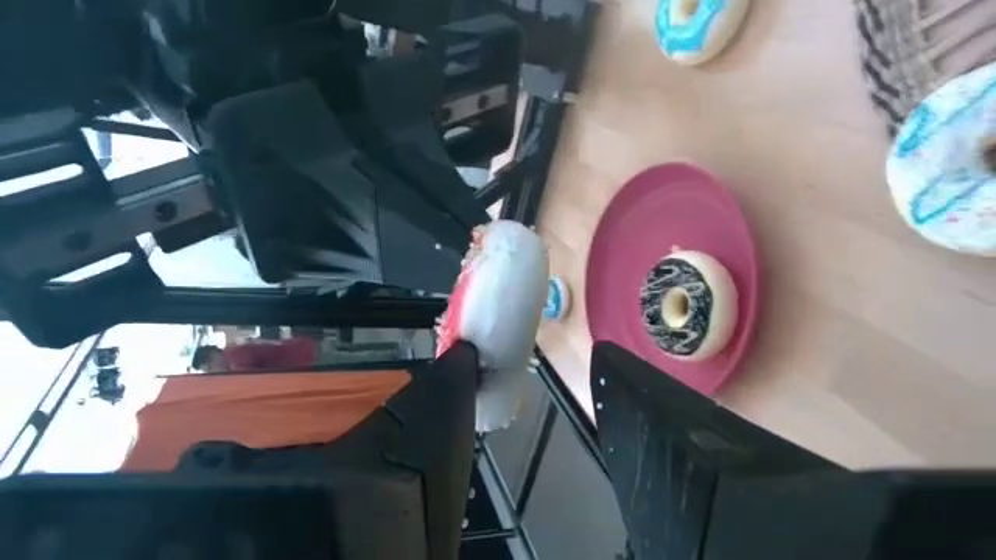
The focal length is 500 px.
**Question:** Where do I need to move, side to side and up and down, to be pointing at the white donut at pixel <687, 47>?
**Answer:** Right 5.5 inches and up 3.4 inches

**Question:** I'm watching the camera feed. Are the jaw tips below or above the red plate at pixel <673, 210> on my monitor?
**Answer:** Below

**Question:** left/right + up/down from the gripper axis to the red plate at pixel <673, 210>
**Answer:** Right 5.5 inches and down 1.6 inches

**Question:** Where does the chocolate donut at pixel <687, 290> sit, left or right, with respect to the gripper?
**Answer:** Right

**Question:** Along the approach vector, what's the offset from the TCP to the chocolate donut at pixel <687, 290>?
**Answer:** 9.9 inches

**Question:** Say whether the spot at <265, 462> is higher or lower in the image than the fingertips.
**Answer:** Lower

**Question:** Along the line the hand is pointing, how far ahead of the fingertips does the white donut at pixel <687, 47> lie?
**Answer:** 13.2 inches

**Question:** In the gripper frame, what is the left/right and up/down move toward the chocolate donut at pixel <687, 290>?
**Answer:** Right 5.2 inches and down 3.3 inches

